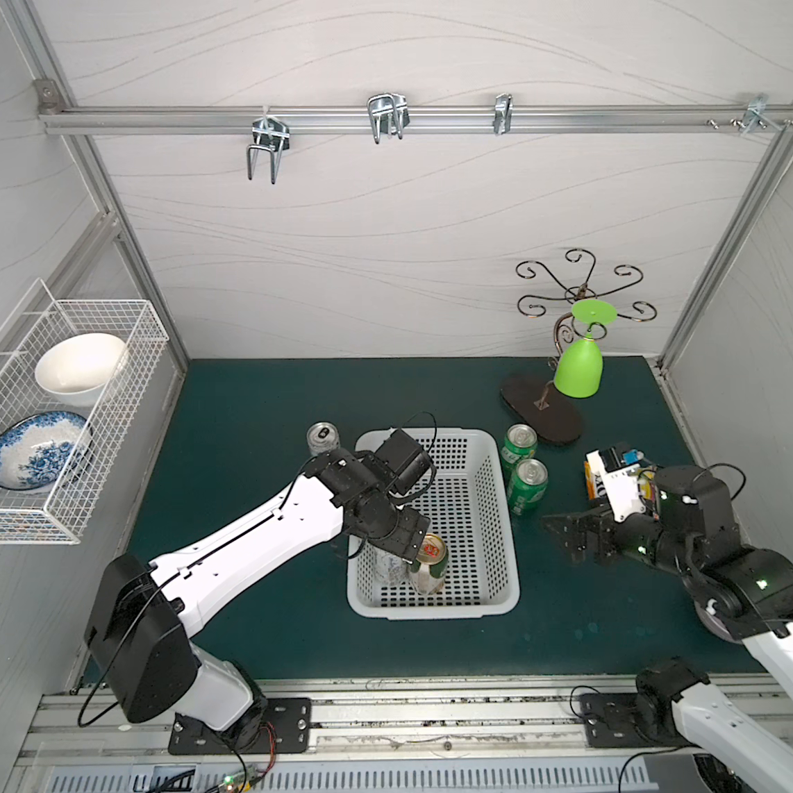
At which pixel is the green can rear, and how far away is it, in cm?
(521, 441), 96.0 cm
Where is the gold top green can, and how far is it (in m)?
(432, 557), 0.801 m
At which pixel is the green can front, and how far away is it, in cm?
(530, 477), 91.0 cm
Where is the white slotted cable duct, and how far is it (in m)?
(166, 776), 0.731 m
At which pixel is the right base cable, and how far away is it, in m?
(619, 787), 0.677 m
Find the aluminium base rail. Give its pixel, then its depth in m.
(355, 720), 0.762 m
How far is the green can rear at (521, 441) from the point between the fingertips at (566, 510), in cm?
24.6
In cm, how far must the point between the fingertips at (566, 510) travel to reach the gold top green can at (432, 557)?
22.1
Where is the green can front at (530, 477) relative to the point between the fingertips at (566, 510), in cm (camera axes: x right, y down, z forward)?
-0.9, -2.3, 18.1
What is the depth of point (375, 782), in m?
0.71
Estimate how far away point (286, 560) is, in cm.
51.7
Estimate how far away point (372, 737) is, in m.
0.74
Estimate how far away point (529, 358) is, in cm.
123.1
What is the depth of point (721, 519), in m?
0.52
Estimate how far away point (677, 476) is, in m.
0.55
